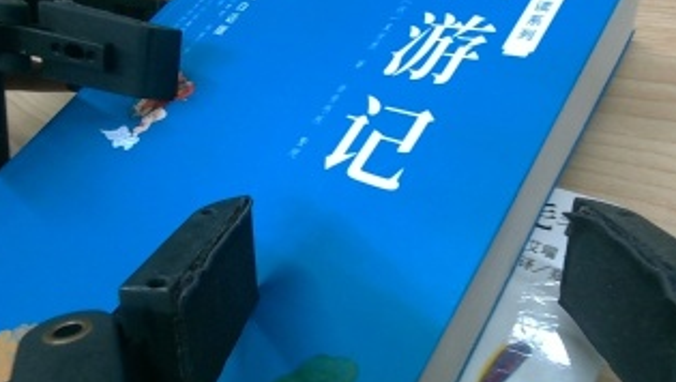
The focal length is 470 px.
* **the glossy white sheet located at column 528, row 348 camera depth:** 4.2 inches
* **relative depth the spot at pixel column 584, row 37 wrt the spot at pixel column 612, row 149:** -1.5 inches
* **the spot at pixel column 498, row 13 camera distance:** 4.7 inches
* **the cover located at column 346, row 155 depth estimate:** 3.9 inches
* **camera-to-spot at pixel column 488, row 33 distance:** 4.5 inches
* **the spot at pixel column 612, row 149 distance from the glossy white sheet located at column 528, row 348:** 2.8 inches
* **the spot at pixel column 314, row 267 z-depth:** 3.4 inches
